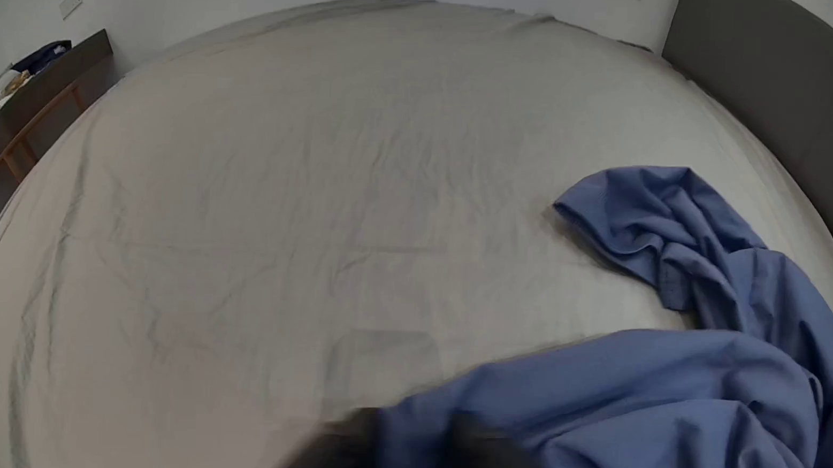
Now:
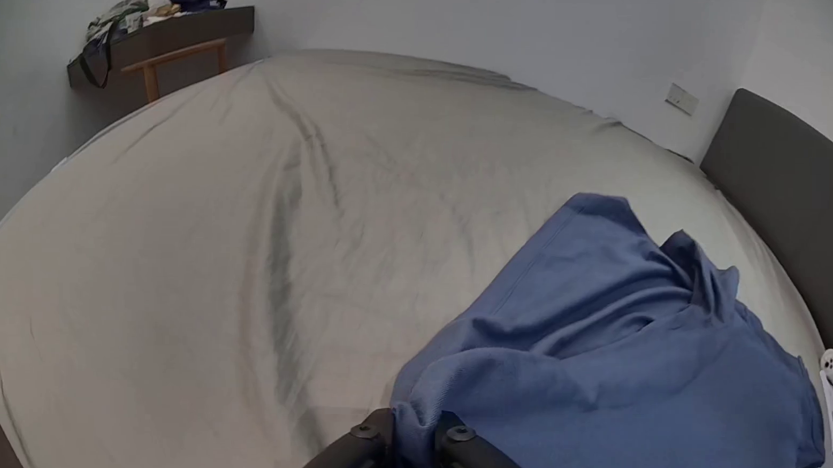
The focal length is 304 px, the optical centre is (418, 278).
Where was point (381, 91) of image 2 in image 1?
[192, 80]
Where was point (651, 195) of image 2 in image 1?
[609, 107]
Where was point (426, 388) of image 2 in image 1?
moved
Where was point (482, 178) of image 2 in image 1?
[229, 203]
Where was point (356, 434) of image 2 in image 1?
on the gripper
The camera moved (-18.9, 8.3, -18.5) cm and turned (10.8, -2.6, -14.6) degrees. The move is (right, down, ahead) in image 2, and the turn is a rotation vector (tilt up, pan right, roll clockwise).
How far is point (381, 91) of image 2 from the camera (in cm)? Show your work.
Match in image 1: (192, 80)
Lens distortion: too large to triangulate
Depth ~ 60.8 cm
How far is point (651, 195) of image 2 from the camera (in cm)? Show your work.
Match in image 1: (609, 107)
Lens distortion: too large to triangulate
Depth ~ 49.3 cm
